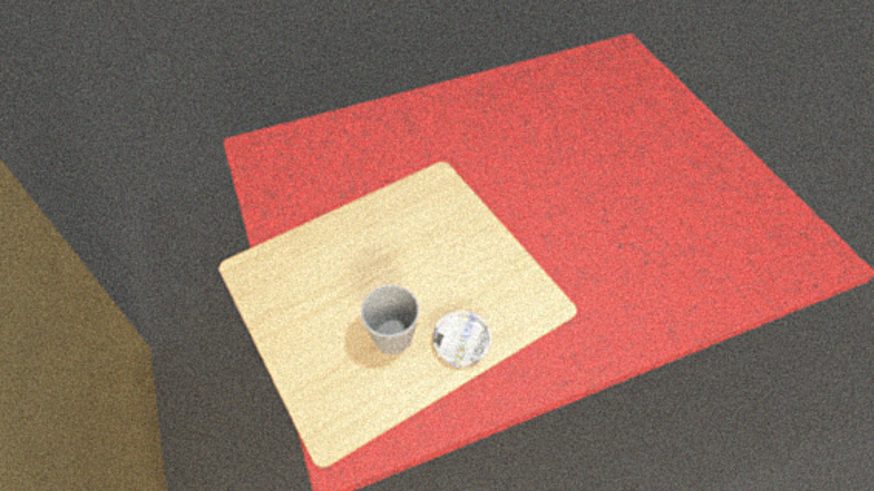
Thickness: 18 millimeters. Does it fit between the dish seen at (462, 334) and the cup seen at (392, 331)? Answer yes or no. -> Yes
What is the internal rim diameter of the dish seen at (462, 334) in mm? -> About 77 millimeters
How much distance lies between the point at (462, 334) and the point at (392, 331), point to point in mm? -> About 101 millimeters
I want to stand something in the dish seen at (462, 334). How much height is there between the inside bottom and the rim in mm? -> About 13 millimeters
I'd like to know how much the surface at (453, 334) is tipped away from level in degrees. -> About 0 deg
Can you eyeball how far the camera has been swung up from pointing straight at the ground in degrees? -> About 36 deg
